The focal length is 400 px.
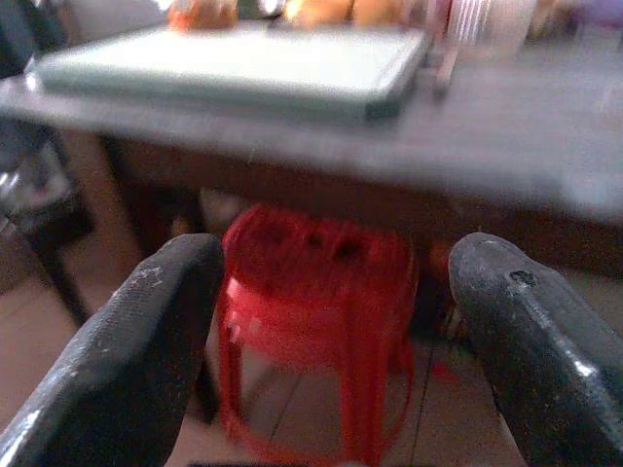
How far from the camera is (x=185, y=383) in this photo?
7.4 cm

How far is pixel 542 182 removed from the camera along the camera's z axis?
228 mm

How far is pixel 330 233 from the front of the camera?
22.92 inches

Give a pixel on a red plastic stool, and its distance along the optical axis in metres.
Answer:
(317,321), 0.475 metres

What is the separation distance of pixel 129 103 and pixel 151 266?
1.049ft

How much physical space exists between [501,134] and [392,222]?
0.10 m

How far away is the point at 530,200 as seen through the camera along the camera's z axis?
23.7 cm

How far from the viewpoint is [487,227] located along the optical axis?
27.5cm

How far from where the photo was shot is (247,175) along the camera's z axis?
326 mm

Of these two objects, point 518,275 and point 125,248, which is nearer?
point 518,275

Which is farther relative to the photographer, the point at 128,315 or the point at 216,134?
the point at 216,134

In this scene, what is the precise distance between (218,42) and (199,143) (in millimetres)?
175

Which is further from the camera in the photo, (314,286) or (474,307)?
(314,286)

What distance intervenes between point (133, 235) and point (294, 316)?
0.701ft

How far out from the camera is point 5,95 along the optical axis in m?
0.38

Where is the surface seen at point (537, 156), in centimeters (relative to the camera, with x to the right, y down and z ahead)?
(13.3, -4.6, 23.8)

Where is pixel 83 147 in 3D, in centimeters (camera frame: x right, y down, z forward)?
(-23.4, -8.5, 39.4)

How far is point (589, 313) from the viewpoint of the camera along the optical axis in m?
0.06
